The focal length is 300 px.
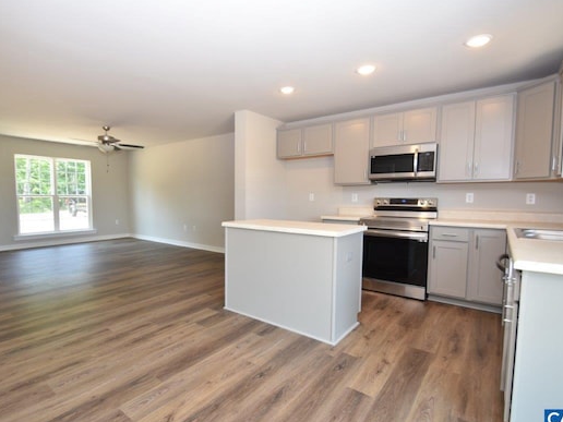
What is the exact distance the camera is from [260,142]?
442 centimetres

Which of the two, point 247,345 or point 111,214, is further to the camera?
point 111,214

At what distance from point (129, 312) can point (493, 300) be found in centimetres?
366

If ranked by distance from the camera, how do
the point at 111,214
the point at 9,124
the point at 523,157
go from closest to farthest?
1. the point at 523,157
2. the point at 9,124
3. the point at 111,214

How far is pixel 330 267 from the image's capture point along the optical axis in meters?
2.49

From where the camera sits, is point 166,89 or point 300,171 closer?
point 166,89

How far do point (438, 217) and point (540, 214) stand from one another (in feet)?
2.96

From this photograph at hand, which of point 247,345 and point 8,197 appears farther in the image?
point 8,197

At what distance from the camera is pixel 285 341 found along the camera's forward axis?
2.54 m

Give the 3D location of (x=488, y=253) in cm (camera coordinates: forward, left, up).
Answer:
(324, -204, -42)

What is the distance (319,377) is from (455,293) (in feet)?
6.89

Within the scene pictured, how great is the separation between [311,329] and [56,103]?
4111mm

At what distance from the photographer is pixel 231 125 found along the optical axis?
5.11 meters

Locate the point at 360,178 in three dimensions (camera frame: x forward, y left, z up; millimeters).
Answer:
(4090, -1016, 432)

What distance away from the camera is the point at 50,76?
2.84 metres

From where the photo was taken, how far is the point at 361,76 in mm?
3075

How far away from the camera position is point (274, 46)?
240 cm

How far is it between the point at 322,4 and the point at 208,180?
184 inches

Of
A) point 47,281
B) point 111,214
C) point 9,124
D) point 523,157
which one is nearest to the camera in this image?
point 523,157

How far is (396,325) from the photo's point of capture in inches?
115

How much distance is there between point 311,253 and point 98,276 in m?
3.41

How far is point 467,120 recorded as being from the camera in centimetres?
343

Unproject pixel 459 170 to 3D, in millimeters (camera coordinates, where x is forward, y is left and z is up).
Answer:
(3503, -1927, 444)
